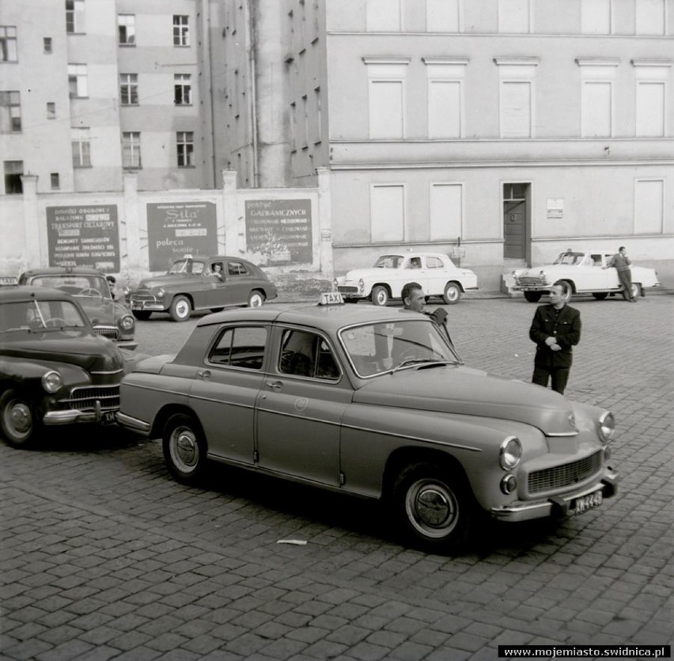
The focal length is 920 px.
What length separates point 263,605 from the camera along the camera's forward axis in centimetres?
548

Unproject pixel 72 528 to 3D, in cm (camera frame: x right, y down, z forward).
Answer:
(-204, 152, 705)

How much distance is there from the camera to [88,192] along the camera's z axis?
99.0 ft

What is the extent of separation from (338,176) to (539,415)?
87.8 ft

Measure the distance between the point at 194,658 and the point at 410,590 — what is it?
1521mm

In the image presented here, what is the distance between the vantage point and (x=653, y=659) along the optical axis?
471 centimetres

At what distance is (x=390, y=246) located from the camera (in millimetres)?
33125

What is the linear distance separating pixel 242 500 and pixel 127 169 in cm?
4666

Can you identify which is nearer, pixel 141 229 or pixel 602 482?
pixel 602 482

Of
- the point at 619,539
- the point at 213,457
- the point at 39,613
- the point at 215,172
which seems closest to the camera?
the point at 39,613

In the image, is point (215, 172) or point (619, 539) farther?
point (215, 172)

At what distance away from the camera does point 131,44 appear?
5247 cm

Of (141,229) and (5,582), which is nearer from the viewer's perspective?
(5,582)

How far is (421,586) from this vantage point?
5785 mm

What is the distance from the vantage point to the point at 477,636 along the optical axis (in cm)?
500

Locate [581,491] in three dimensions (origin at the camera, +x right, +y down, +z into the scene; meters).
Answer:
(1.72, 1.13, 6.43)

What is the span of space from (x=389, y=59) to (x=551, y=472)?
2837 cm

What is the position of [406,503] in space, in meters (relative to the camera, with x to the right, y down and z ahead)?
(0.49, 1.23, 6.49)

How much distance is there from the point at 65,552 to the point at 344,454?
2116 mm

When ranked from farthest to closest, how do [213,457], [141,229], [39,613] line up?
[141,229]
[213,457]
[39,613]

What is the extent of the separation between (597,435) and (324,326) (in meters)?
2.26

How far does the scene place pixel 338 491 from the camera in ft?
22.8

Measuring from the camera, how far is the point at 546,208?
3431cm
